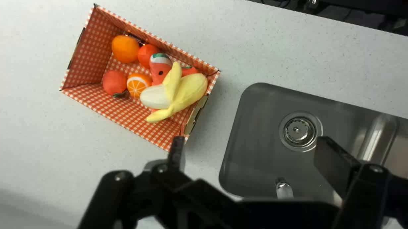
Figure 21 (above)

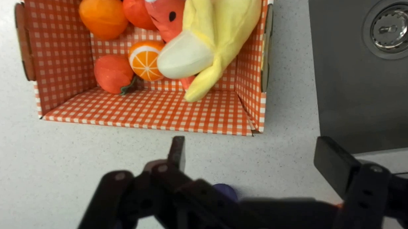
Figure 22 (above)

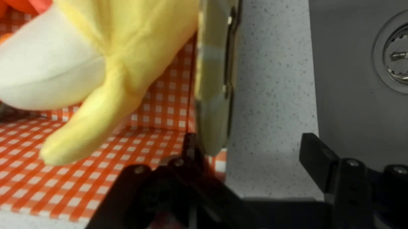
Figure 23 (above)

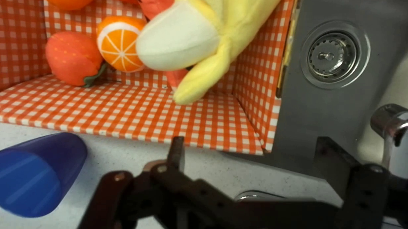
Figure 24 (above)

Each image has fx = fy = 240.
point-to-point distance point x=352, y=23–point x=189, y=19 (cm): 35.2
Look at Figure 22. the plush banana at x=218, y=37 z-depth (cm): 22.5
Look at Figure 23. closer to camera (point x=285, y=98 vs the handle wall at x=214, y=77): handle wall at x=214, y=77
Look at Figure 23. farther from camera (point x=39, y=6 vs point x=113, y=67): point x=39, y=6
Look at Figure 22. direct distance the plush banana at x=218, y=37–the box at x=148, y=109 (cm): 13.0
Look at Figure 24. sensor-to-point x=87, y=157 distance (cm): 31.3
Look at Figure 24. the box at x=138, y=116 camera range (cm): 21.9
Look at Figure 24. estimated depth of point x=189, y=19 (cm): 17.1
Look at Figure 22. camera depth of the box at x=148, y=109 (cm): 30.1
